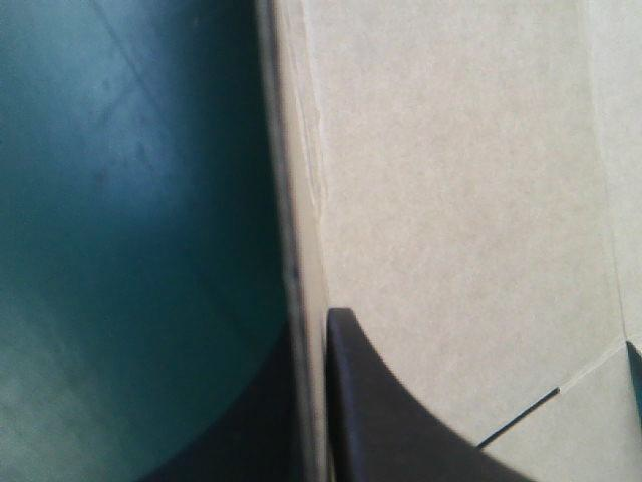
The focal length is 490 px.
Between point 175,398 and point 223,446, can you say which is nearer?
point 223,446

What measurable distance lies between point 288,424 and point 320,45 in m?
0.177

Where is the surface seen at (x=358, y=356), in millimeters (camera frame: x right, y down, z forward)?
(8, 26, 92)

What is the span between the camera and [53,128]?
18.7cm

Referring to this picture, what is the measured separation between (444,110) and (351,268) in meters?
0.086

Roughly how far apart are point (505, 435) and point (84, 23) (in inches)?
10.40

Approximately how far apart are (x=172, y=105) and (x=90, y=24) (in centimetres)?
4.1

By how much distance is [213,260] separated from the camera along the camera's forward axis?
8.09 inches

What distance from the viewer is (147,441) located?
200 millimetres

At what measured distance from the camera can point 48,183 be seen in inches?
7.37

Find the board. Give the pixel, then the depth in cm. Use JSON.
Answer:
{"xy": [461, 201], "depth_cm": 23.8}

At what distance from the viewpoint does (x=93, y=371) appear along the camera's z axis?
19.4cm

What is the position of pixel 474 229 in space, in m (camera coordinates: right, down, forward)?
(0.076, 0.006, 0.241)

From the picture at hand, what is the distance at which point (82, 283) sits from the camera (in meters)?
0.191

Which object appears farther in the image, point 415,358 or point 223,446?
point 415,358

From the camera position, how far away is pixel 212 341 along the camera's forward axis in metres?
0.206

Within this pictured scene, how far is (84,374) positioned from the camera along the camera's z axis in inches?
7.60
